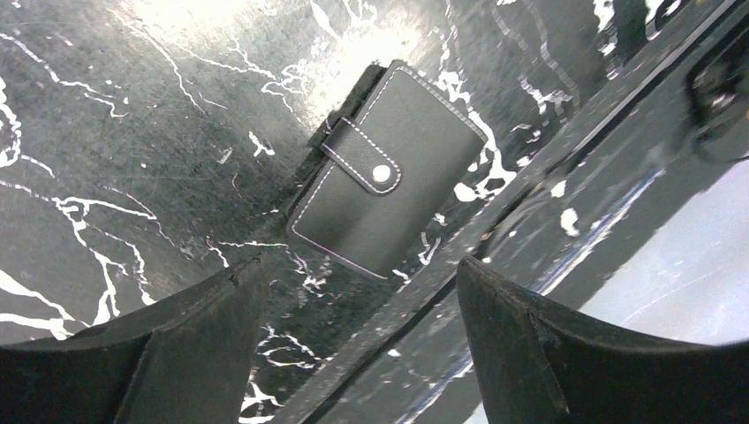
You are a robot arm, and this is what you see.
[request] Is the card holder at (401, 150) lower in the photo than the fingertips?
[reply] no
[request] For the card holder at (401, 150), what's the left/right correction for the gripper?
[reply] right 20 mm
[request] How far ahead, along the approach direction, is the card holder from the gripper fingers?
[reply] 73 mm
